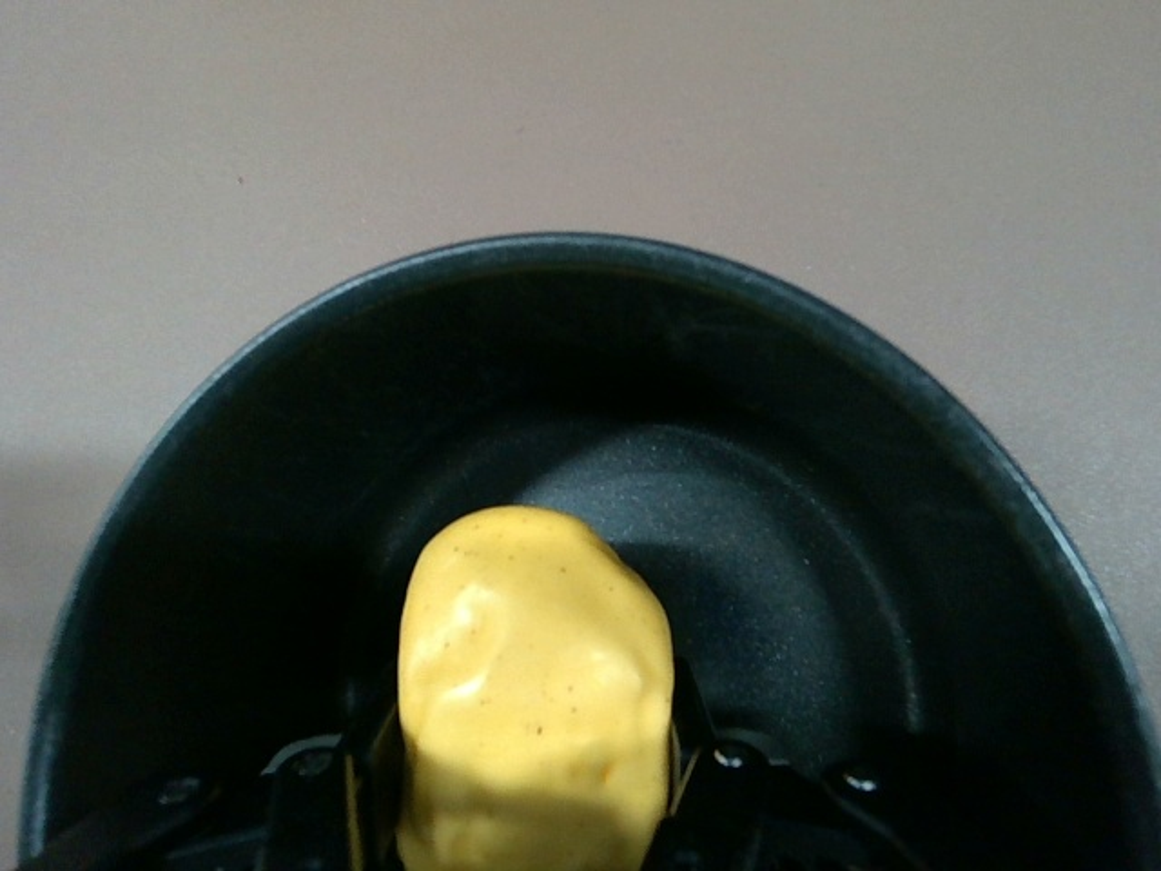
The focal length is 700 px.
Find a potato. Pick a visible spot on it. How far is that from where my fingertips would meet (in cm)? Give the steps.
Where the fingertips would meet: at (538, 694), depth ≈ 16.4 cm
Potato: at (534, 639), depth ≈ 13.3 cm
Ahead = object depth − fingertip depth = 13.3 − 16.4 = -3.1 cm
Right of the fingertips ≈ 0.1 cm
Down from the fingertips ≈ -2.2 cm
Distance = √(ahead² + right² + down²) = √((-3.1)² + 0.1² + (-2.2)²) = 3.8 cm
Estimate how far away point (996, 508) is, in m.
0.095
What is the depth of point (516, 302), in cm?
12.6
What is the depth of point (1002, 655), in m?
0.119
